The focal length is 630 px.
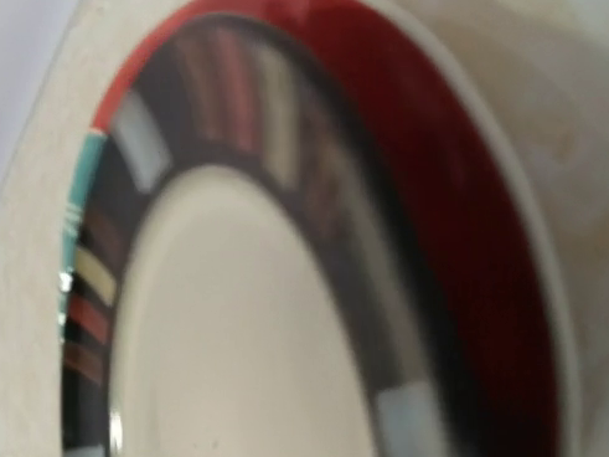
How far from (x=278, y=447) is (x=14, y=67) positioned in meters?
0.315

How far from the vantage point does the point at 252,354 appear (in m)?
0.165

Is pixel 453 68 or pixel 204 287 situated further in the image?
pixel 204 287

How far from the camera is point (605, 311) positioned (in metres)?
0.119

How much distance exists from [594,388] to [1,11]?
349 millimetres

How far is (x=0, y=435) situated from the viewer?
40.9 cm

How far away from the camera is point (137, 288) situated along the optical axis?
8.22 inches

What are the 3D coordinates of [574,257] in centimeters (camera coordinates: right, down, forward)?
(5.5, 0.6, 12.4)

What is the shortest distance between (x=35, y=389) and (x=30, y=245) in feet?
0.282

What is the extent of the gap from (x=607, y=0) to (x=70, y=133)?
265 millimetres

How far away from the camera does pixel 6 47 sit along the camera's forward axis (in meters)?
0.352

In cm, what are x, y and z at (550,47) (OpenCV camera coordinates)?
(5.2, -3.8, 12.8)

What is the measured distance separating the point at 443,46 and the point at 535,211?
0.151ft

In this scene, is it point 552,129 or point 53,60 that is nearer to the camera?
point 552,129

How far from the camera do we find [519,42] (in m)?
0.133

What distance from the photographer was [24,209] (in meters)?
0.362

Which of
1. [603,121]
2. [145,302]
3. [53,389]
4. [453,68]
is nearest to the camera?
[603,121]

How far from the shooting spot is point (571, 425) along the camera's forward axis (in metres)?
0.124

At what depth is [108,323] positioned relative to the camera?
0.718 feet

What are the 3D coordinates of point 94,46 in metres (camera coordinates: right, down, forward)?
(-0.101, -0.089, 0.291)

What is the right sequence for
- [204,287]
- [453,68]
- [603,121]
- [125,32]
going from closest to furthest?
[603,121] < [453,68] < [204,287] < [125,32]

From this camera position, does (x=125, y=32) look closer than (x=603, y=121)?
No

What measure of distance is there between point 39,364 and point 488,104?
30.3 centimetres
